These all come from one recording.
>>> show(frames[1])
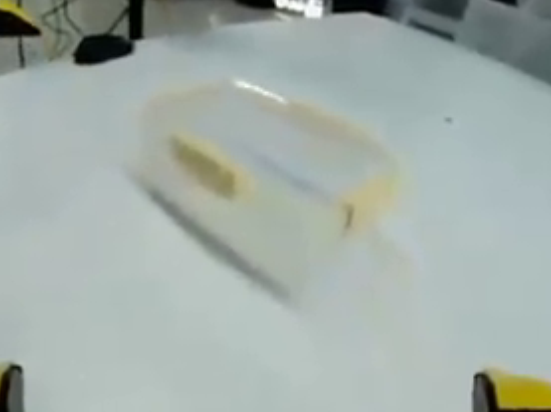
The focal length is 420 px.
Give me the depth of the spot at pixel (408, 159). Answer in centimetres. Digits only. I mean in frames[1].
42.5
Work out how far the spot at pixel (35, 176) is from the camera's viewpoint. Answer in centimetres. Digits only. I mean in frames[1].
32.4
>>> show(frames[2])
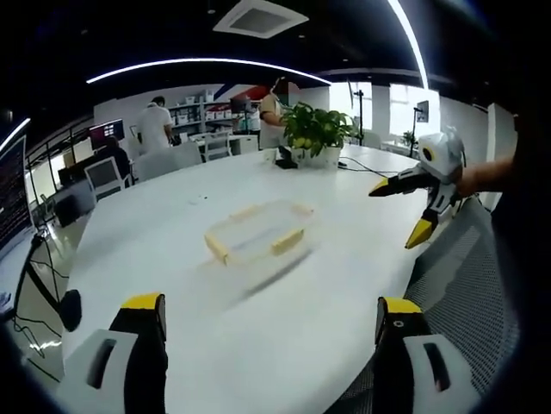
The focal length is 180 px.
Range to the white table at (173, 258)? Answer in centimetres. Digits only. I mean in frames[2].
31.1
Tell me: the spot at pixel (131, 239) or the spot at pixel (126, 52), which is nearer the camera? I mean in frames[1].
spot at pixel (131, 239)
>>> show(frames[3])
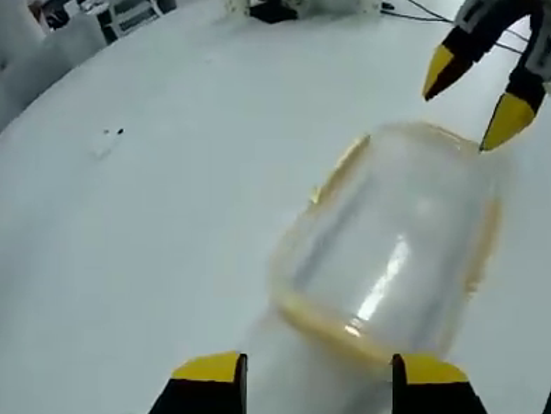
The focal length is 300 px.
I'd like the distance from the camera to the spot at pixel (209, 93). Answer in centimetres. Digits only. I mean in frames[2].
491.2
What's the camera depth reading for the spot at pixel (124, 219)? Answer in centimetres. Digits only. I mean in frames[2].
46.2
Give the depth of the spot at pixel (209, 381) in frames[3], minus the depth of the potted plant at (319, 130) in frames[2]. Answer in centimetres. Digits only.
-66.4
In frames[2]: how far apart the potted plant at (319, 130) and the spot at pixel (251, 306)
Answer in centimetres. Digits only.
76.5
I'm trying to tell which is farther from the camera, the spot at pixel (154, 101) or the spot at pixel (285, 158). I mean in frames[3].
spot at pixel (154, 101)
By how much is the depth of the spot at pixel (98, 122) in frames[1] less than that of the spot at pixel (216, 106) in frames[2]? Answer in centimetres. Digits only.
472.5
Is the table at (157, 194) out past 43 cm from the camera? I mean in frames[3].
No.
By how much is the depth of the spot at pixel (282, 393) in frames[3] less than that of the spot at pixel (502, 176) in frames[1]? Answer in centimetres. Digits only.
25.6
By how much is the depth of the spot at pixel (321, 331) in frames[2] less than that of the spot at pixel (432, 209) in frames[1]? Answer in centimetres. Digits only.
17.0
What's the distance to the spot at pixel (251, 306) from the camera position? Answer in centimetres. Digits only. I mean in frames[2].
22.7
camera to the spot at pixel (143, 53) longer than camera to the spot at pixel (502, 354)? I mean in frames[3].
Yes.
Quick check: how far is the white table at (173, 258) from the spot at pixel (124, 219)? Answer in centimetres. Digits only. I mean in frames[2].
33.9
